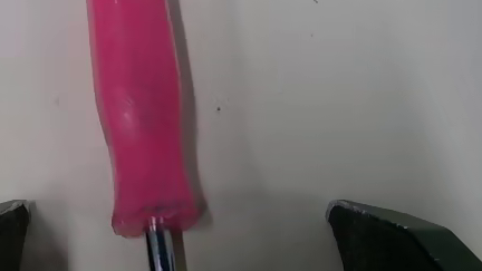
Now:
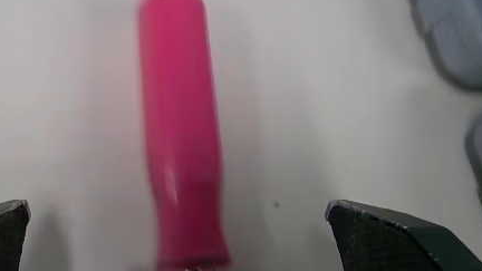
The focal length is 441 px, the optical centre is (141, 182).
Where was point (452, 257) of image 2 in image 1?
on the gripper
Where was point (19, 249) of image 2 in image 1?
on the gripper
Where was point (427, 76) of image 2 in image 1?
out of view
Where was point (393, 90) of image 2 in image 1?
out of view
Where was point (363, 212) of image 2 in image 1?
on the gripper
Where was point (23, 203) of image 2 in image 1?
on the gripper
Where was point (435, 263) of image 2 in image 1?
on the gripper
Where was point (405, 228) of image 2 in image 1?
on the gripper
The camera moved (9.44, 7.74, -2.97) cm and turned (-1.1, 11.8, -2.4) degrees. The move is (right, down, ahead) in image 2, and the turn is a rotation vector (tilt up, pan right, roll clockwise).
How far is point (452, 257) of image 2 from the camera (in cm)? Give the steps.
In image 1: it moves with the camera, so can't triangulate
Depth by eye ≈ 6.7 cm
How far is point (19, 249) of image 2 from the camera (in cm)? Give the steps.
In image 1: it moves with the camera, so can't triangulate
Depth by eye ≈ 9.8 cm
